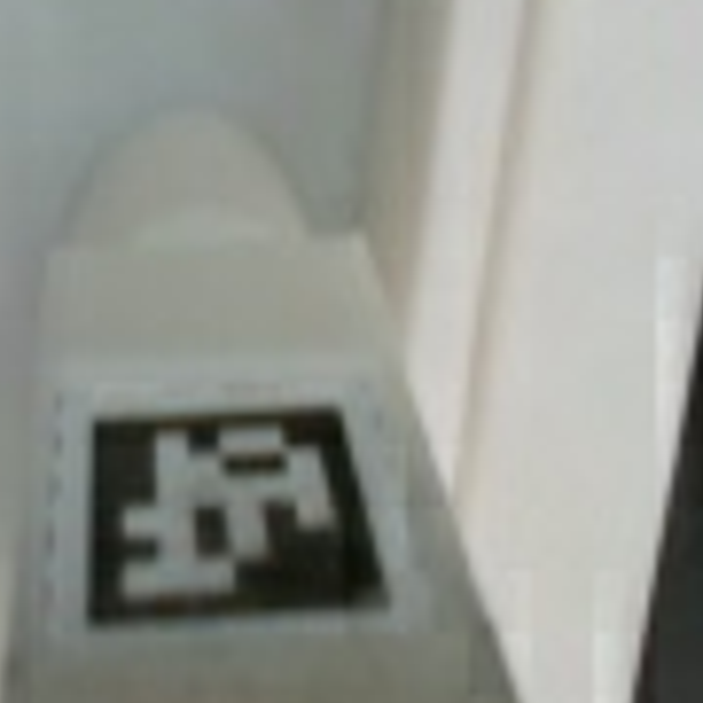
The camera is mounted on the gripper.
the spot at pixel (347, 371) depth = 9.8 centimetres
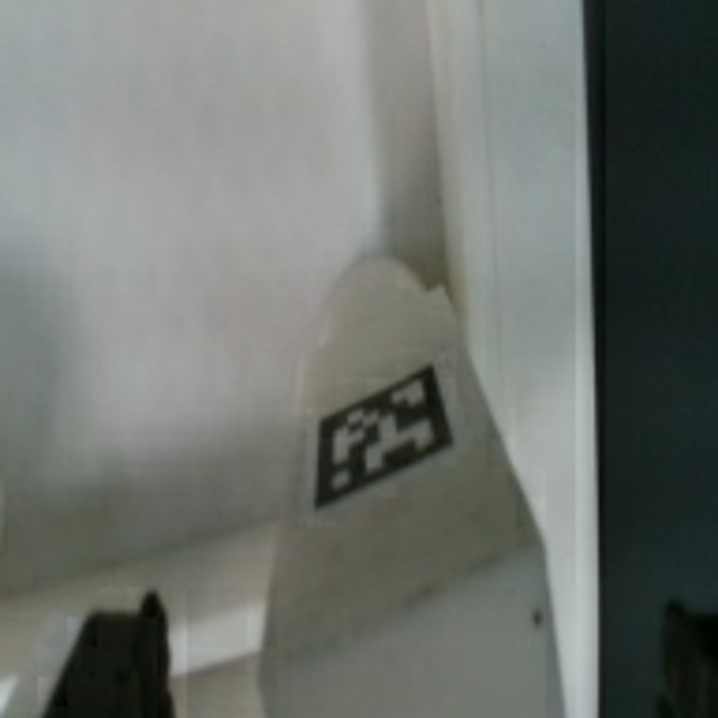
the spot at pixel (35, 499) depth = 15.4 centimetres
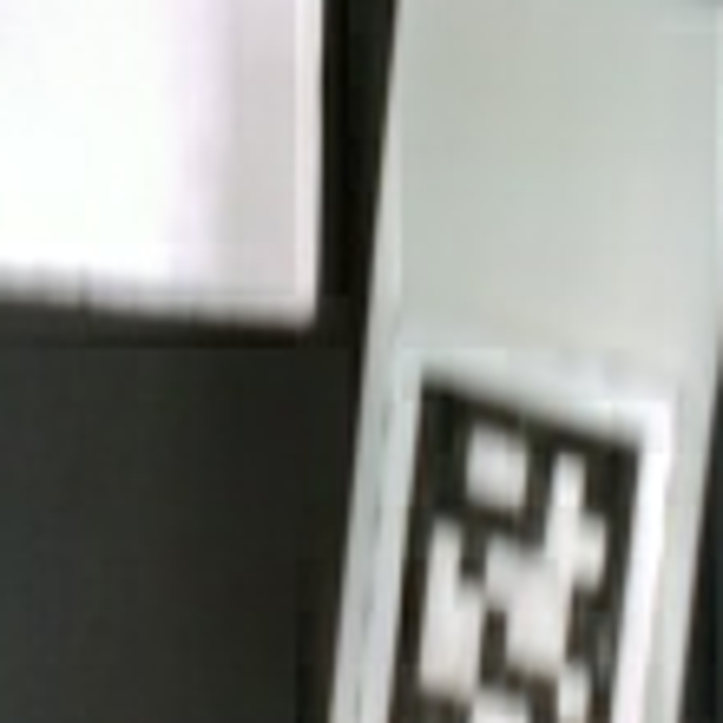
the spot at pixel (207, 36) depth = 11.7 centimetres
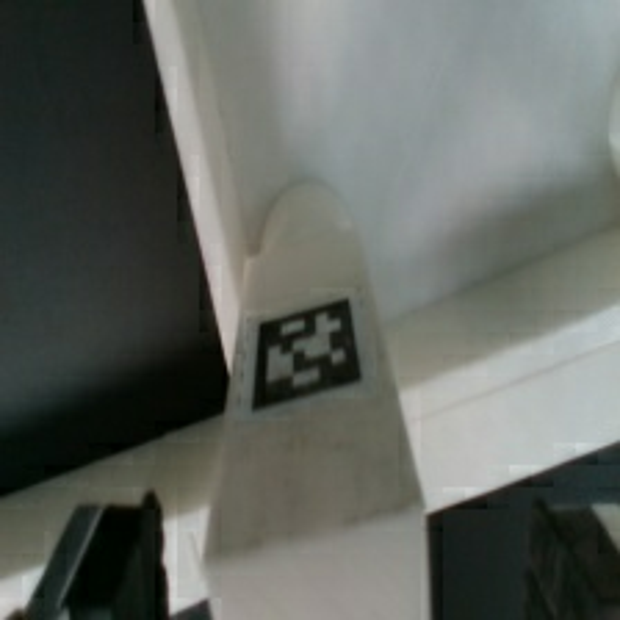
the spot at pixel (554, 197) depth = 14.6 centimetres
